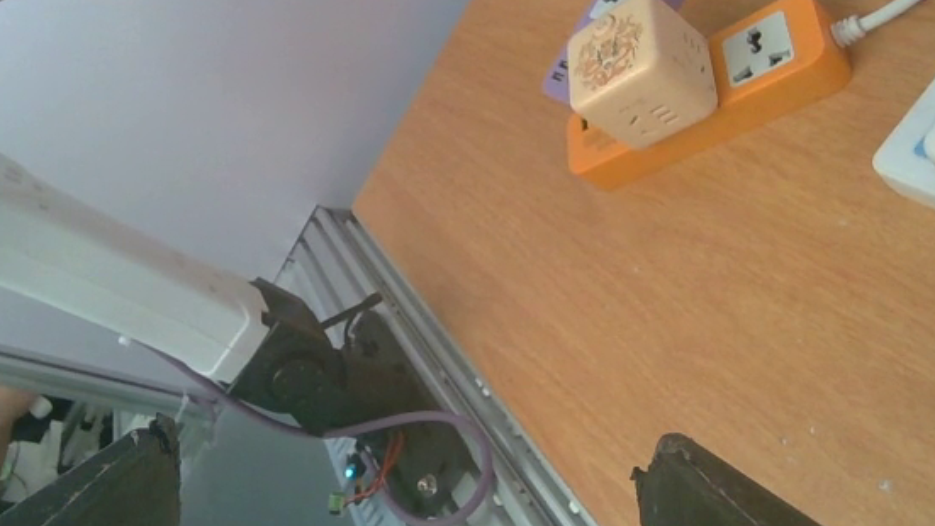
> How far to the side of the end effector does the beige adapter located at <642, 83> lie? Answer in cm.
11.5 centimeters to the right, more or less.
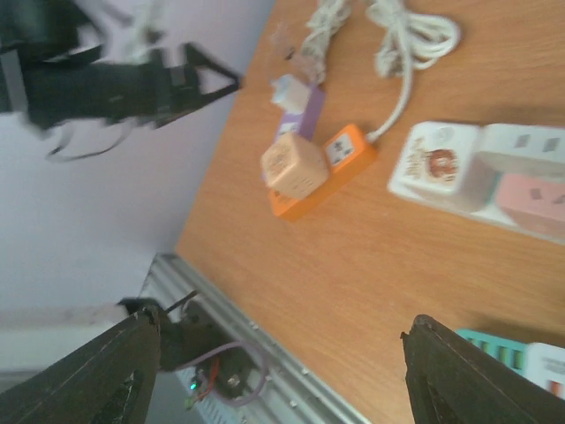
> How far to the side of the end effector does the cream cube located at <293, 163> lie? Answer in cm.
1.2 centimeters to the right, more or less.
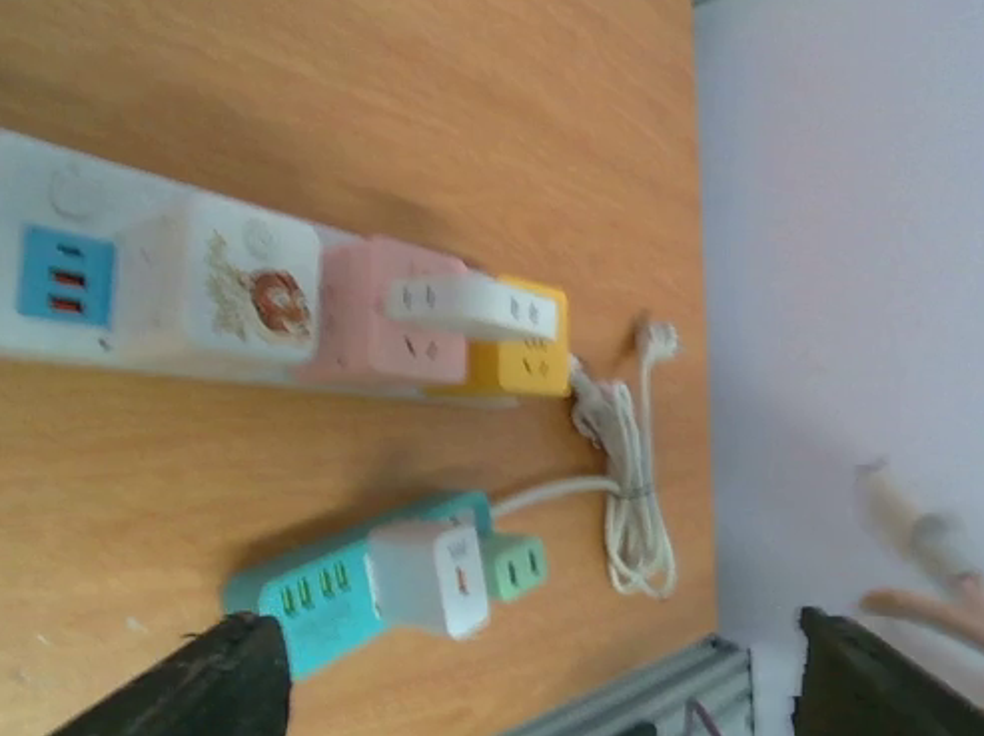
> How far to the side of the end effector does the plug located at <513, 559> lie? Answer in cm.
1.5 centimeters to the left, more or less.
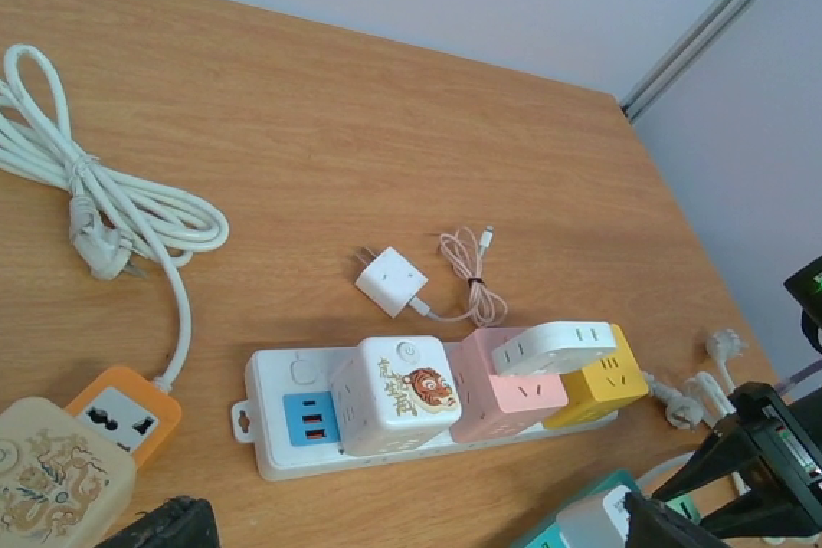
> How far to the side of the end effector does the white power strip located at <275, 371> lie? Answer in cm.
9.0 centimeters to the left, more or less.
